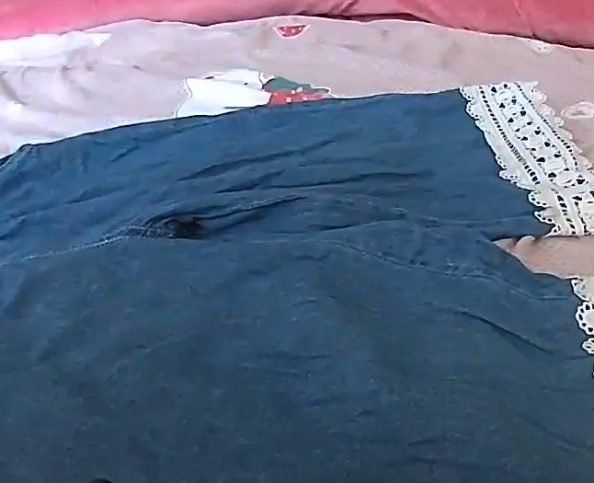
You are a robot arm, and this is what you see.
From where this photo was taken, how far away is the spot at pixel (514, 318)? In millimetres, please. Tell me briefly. Looks like 227 mm.
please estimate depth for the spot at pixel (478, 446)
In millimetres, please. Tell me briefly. Roughly 175 mm.
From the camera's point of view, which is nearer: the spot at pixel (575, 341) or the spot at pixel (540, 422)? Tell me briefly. the spot at pixel (540, 422)
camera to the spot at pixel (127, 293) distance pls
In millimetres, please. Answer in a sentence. I'd estimate 267 mm.
